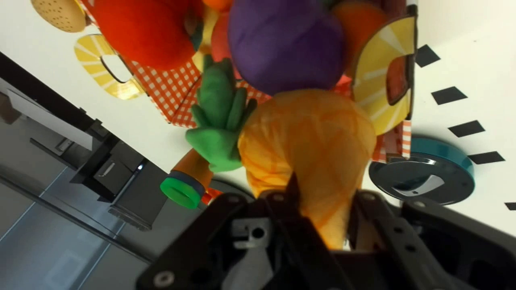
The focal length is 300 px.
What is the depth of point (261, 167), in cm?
14.9
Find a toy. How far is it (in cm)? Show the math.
Location: (287, 47)
Opposite edges: (229, 47), (344, 47)
Span in pixels = 344 - 229 = 115 px
Physical span ≈ 6.6 cm
Distance = focal length * physical span / span in pixels = 300 * 6.6 / 115 = 17.2 cm
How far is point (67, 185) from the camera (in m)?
2.357
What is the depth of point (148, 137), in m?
0.691
